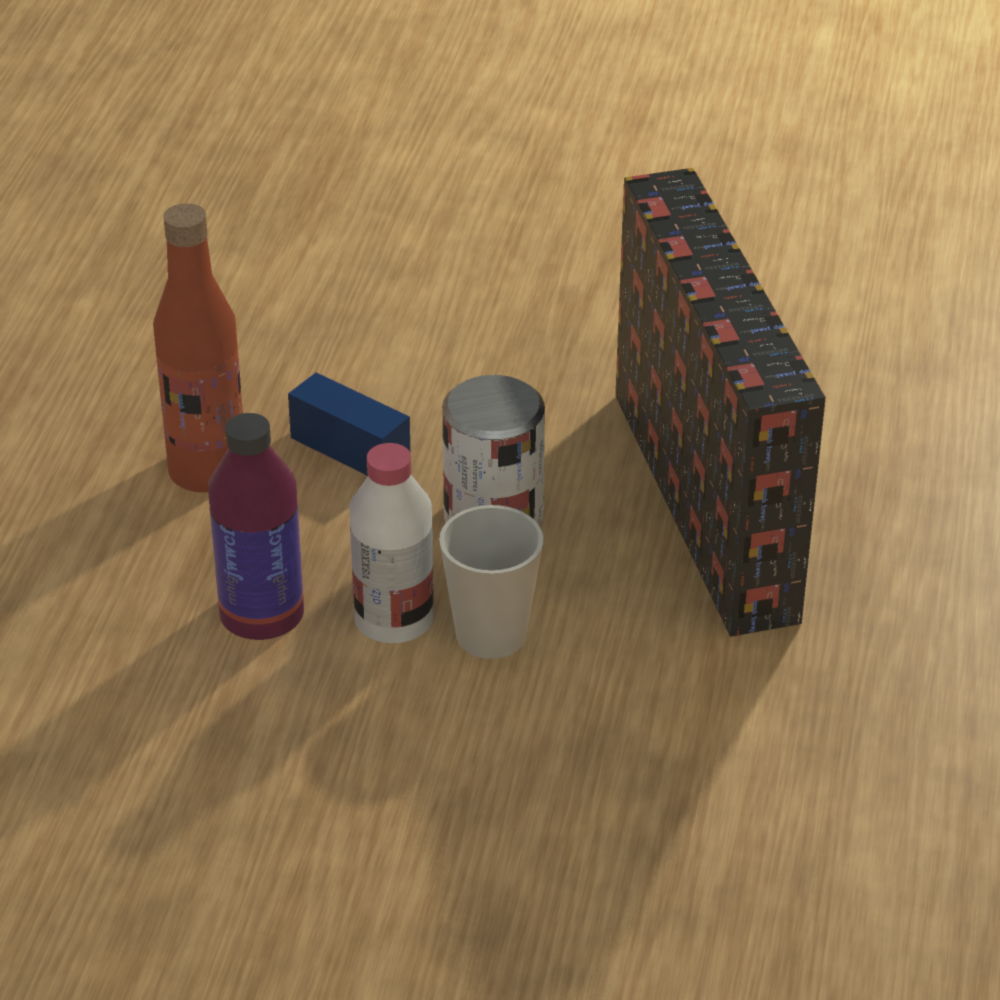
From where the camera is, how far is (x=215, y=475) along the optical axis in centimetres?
178.6

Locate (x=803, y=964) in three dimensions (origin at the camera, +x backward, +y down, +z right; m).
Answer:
(-1.626, 0.289, 0.189)

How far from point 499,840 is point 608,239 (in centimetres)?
69.4

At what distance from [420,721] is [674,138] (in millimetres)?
769

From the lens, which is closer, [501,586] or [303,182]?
[501,586]

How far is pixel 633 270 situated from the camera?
6.386 ft

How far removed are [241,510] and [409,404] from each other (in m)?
0.312

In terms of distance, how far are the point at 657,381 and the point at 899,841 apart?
41.0cm

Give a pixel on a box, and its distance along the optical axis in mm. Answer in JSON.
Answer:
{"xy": [717, 401], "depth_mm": 1787}

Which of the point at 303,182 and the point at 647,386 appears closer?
the point at 647,386

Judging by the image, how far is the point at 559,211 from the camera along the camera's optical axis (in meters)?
2.262

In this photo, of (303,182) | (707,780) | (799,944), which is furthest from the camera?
(303,182)

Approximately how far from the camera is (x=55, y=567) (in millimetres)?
1907

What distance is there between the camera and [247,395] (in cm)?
206.3

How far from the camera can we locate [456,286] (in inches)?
85.70

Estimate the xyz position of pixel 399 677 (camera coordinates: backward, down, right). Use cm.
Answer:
(-182.0, 12.4, -7.0)

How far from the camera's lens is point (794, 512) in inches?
70.46

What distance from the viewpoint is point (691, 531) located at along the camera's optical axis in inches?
75.06
